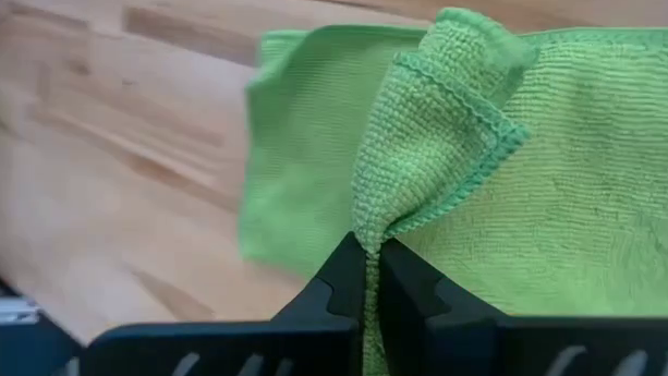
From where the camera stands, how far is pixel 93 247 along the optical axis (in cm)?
32.3

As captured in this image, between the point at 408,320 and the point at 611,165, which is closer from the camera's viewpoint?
the point at 408,320

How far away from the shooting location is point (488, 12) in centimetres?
15.7

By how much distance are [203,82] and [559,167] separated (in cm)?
21.1

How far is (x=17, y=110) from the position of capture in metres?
0.337

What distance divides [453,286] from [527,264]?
10.9 cm

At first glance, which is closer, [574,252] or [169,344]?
[169,344]

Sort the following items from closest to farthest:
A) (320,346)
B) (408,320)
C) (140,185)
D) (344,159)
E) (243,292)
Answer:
(320,346) < (408,320) < (344,159) < (243,292) < (140,185)

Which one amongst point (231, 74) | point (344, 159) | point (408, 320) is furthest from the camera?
point (231, 74)

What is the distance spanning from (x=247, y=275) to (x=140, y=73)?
6.61 inches

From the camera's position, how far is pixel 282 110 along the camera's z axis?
21.0 cm

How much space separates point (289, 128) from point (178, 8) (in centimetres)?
11.6

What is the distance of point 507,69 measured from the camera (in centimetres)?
11.2

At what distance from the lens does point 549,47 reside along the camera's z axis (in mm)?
142

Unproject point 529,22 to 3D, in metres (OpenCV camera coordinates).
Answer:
(0.085, -0.072, 0.151)

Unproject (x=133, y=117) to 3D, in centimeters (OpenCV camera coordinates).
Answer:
(-15.4, -5.4, 27.0)

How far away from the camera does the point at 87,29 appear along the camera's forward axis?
0.902 ft

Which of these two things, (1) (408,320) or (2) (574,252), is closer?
(1) (408,320)

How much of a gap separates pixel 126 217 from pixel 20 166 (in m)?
0.162

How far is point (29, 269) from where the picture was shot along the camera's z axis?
38.1cm

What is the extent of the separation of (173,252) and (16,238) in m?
0.243

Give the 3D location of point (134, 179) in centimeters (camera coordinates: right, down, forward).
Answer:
(-16.0, -0.7, 28.2)

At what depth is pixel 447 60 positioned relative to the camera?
99mm
